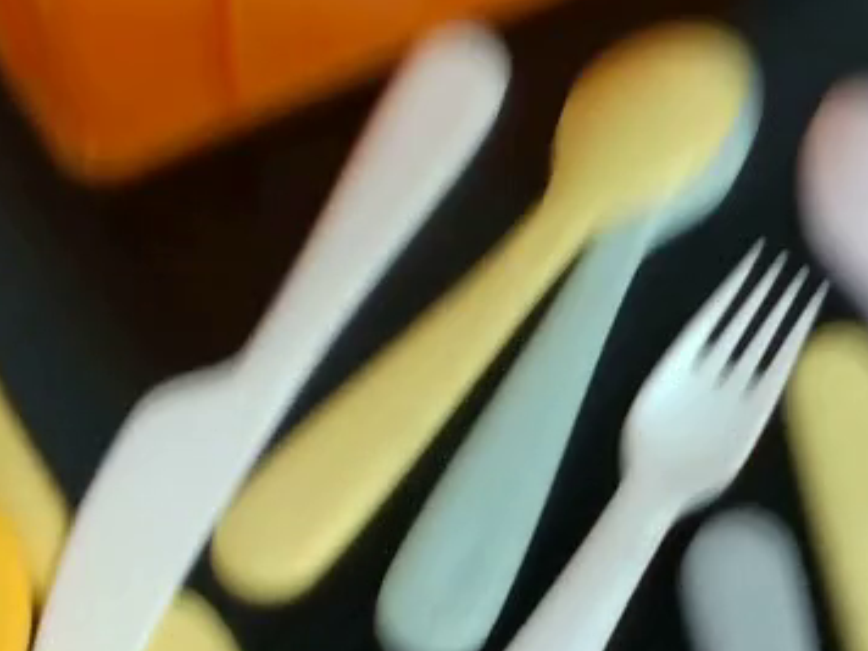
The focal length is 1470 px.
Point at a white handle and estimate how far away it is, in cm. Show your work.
Pixel: (442, 98)
Endpoints: (335, 185), (416, 231)
Span in the image = sqrt((416 - 335)**2 + (231 - 185)**2) = 93 px
Real span ~ 2.0 cm
Depth = focal length * real span / span in the image = 1470 * 2.0 / 93 = 31.6 cm
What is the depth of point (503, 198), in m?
0.33
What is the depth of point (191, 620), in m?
0.28
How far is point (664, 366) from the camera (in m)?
0.32
